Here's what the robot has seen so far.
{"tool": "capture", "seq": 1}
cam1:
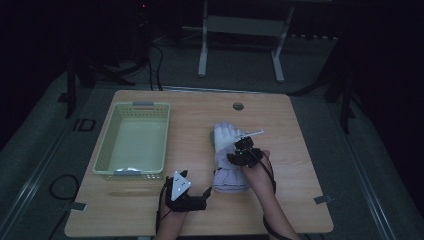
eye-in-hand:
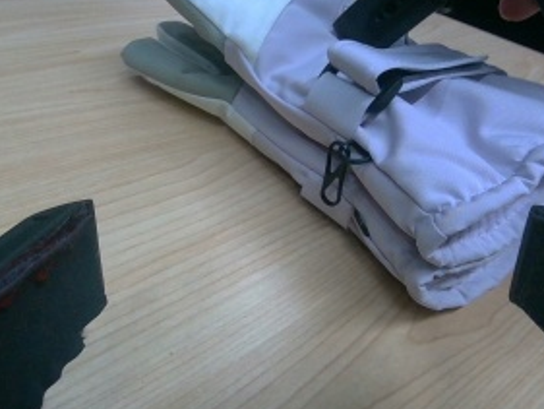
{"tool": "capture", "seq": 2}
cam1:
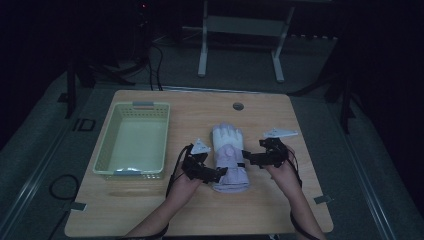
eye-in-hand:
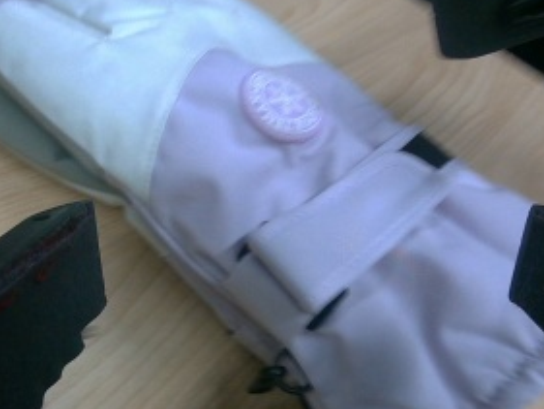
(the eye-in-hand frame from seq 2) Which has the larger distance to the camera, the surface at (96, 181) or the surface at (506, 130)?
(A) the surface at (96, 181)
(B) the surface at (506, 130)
B
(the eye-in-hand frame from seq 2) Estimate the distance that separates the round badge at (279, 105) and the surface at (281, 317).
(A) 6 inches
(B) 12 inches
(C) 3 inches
C
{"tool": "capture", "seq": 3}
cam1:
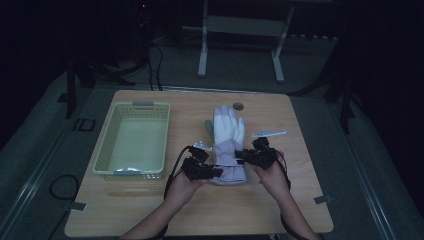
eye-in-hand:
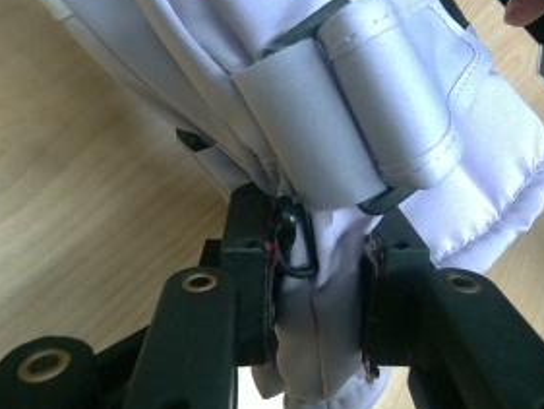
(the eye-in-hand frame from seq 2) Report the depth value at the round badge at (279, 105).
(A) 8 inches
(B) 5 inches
B
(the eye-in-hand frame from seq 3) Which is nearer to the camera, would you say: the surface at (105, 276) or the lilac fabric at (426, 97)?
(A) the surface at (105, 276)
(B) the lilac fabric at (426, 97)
B
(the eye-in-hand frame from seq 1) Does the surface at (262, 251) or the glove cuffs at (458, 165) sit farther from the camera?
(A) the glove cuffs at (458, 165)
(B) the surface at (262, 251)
B
